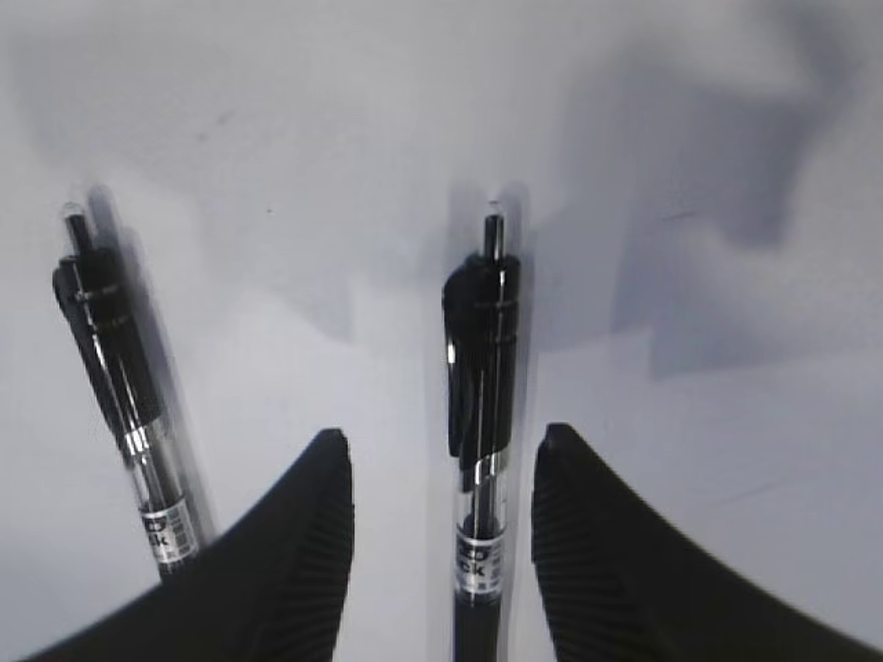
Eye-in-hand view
Euclidean distance, fingertips → the pen seen at (479,297), in centimeters? Leave out the unit.

3.2

